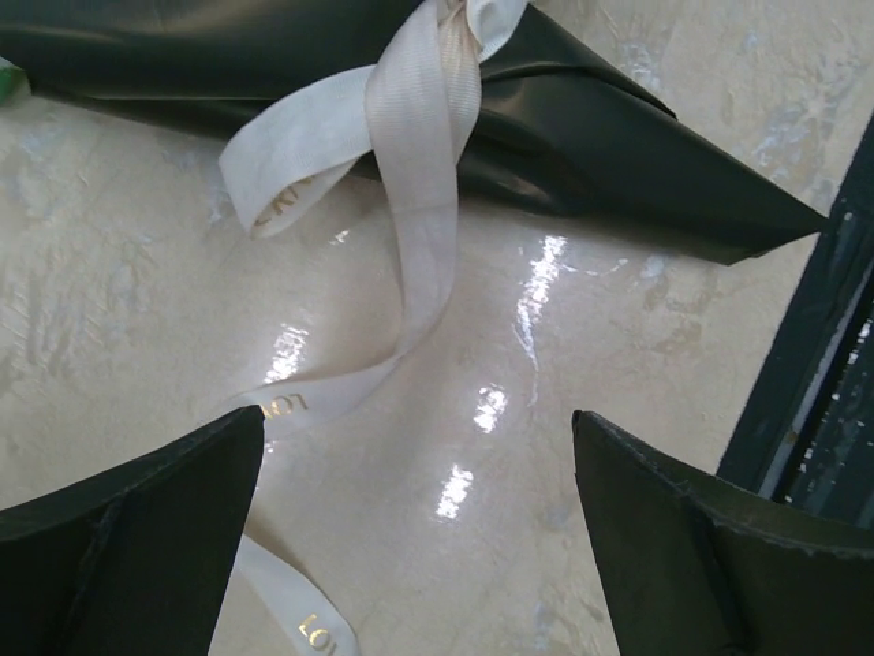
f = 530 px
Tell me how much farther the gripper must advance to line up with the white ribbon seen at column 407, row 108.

79 millimetres

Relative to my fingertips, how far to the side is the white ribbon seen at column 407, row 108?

3 millimetres left

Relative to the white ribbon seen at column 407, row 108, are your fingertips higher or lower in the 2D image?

lower

